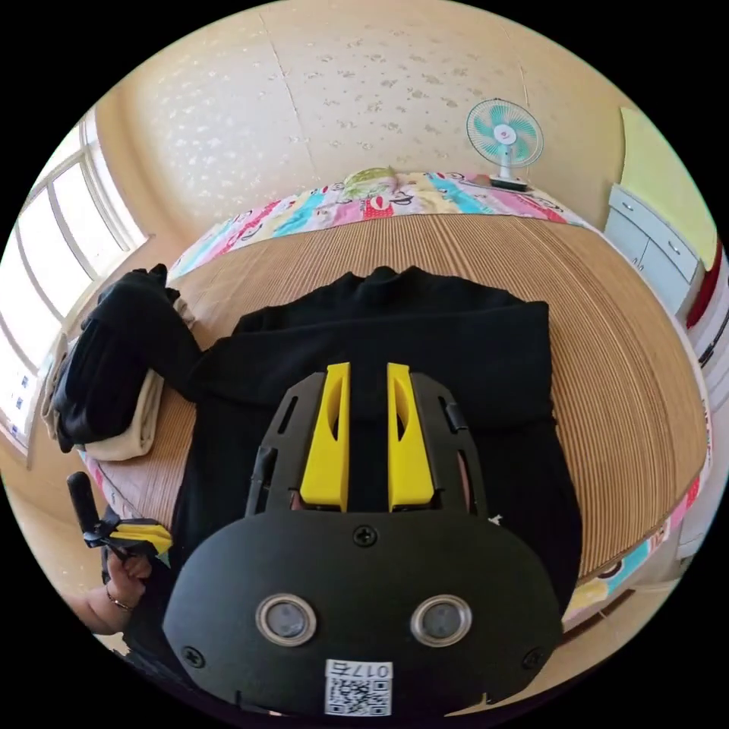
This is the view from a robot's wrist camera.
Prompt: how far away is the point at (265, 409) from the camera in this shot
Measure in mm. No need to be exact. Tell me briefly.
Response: About 236 mm.

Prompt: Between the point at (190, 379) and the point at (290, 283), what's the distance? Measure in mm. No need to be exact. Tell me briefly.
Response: Approximately 267 mm.

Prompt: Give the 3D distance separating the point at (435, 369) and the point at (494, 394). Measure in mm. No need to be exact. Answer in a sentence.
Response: The distance is about 69 mm.

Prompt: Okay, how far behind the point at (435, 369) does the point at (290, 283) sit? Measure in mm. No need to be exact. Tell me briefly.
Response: Roughly 181 mm farther from the camera.

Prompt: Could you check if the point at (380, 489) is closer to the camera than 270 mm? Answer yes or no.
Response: yes

